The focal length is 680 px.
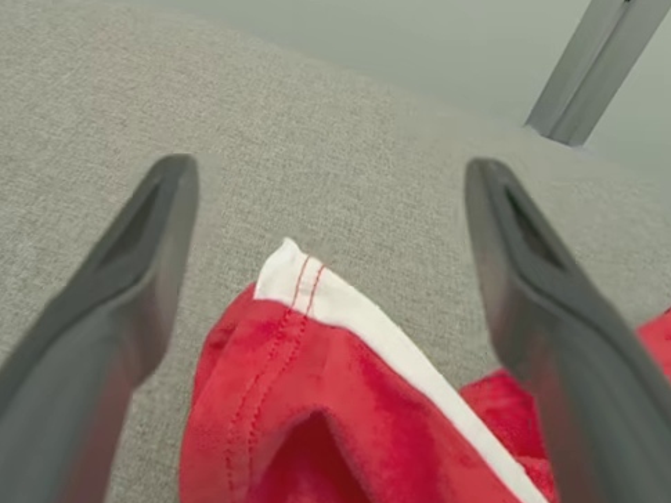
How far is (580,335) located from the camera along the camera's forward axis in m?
0.078

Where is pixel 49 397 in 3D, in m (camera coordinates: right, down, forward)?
(-0.028, 0.014, 0.068)

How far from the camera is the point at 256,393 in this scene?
188 millimetres

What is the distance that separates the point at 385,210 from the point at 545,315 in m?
0.250

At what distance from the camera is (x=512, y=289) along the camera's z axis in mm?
85

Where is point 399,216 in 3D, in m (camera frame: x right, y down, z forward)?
(0.031, -0.018, 0.329)

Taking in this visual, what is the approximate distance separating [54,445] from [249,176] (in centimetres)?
25.8

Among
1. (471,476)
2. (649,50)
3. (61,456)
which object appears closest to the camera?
(61,456)

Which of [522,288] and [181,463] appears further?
[181,463]

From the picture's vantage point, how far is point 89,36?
1.250ft

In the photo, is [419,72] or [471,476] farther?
[419,72]

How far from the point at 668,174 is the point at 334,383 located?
0.735 m

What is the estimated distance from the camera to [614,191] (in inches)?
16.72

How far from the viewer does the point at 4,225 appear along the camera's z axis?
9.99 inches

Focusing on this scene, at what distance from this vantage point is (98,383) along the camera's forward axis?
7.2 cm

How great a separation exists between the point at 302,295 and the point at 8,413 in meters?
0.132

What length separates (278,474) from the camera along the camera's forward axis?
0.620 feet

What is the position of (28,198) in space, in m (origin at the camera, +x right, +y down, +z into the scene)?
(-0.124, -0.022, 0.267)

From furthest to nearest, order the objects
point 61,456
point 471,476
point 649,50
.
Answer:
point 649,50 → point 471,476 → point 61,456

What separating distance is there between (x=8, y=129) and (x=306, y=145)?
0.477 ft

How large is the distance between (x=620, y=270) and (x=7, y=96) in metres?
0.318

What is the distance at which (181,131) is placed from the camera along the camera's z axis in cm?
32.7

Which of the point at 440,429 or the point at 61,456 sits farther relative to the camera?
the point at 440,429
